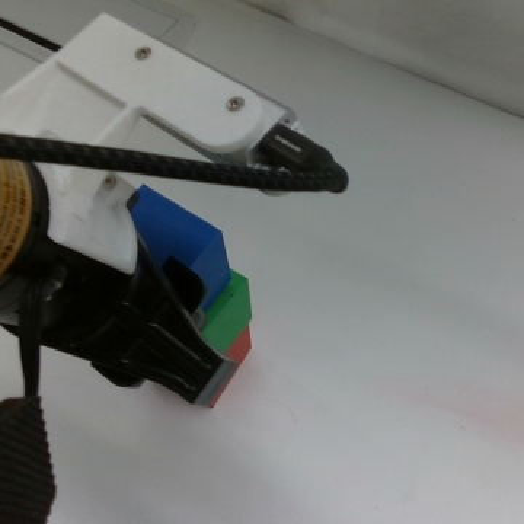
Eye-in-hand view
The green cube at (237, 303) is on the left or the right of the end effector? Left
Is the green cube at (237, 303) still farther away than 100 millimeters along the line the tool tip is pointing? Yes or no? Yes
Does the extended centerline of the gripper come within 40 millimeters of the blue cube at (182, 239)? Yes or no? No
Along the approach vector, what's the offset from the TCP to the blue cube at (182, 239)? About 211 millimeters
